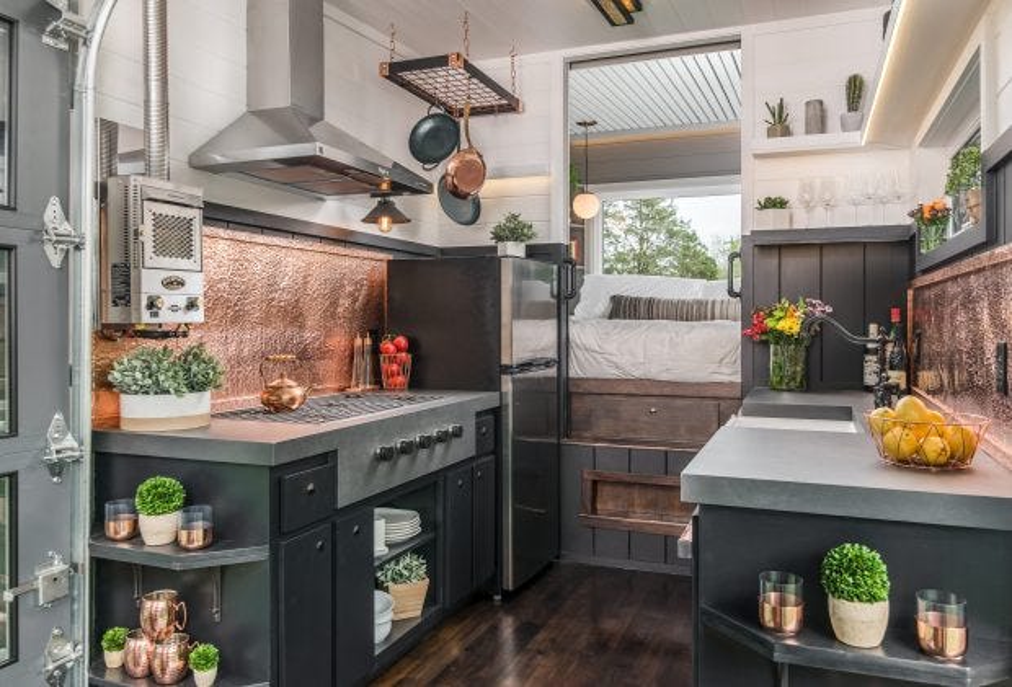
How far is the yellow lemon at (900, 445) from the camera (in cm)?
173.0
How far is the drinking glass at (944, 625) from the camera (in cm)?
141.6
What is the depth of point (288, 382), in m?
2.961
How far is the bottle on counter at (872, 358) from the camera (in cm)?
369.1
